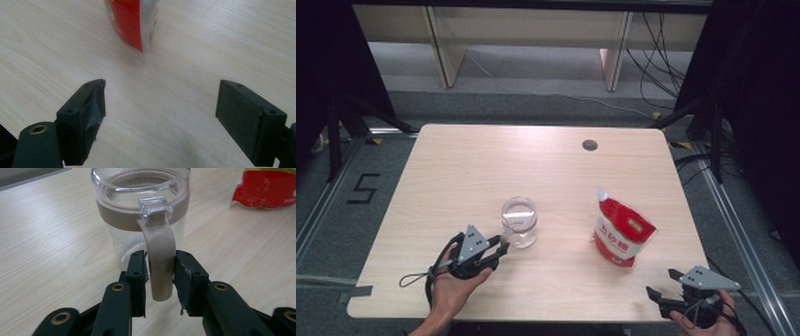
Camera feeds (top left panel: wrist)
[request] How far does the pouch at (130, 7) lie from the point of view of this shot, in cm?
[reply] Looks like 10.7 centimeters.
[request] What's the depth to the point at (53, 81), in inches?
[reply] That's 6.2 inches.
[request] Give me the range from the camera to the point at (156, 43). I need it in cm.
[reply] I'd estimate 18.3 centimeters.
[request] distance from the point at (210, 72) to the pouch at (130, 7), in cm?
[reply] About 9.8 centimeters, straight-line.
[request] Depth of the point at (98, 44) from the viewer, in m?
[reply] Maybe 0.181 meters.
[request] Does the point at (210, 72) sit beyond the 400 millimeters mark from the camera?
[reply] no
